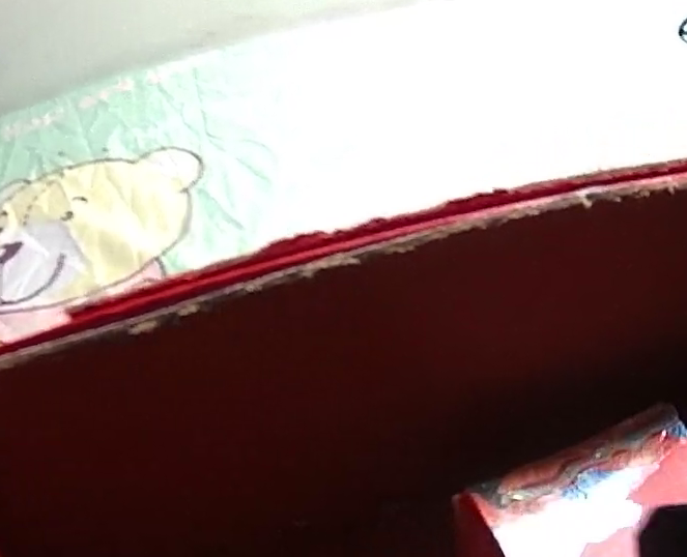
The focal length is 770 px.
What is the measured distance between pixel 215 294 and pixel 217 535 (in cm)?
11.8

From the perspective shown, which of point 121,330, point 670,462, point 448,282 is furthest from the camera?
point 670,462

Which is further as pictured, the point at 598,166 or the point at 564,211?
the point at 598,166

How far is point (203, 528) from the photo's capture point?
26.4 centimetres

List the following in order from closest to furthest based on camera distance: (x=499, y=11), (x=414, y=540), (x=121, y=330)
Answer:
(x=121, y=330) → (x=414, y=540) → (x=499, y=11)

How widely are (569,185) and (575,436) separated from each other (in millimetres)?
109

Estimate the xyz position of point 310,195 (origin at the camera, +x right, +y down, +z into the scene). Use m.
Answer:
(-0.019, -0.047, 0.430)

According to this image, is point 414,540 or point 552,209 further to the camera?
point 414,540

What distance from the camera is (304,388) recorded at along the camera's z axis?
0.742 ft

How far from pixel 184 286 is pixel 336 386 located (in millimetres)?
59

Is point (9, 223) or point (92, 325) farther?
point (9, 223)

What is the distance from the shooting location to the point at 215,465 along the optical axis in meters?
0.239

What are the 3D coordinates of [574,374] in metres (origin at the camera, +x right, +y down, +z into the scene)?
(0.080, 0.032, 0.256)

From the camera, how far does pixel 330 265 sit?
196 millimetres

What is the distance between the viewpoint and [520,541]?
223 millimetres

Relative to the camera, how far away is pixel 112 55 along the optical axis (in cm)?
55.6

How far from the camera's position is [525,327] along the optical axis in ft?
0.769

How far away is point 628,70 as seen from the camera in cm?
50.3

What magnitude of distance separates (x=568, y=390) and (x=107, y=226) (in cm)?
28.4

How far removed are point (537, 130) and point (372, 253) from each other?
0.292 meters

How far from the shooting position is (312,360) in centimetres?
21.8

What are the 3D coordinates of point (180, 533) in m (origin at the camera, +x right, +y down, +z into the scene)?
(-0.060, 0.090, 0.263)

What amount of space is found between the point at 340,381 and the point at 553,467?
0.257 ft
